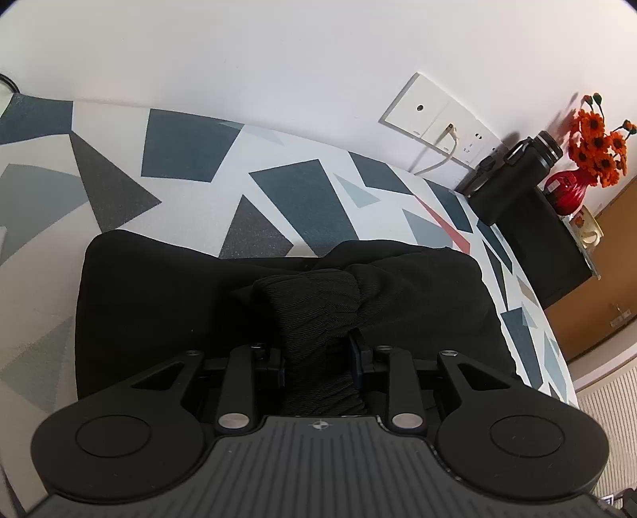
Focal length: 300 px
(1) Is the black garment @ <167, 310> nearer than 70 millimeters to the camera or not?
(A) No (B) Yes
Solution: A
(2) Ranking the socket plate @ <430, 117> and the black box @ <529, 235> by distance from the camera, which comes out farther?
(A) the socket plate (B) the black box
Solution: B
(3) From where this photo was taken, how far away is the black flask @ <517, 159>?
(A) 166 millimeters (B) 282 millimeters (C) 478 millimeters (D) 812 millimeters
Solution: C
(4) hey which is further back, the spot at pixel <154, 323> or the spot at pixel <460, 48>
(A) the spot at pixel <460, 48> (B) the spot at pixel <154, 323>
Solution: A
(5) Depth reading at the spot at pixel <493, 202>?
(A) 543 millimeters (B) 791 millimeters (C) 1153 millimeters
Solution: A
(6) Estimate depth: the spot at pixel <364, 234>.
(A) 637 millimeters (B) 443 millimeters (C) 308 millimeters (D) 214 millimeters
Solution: C
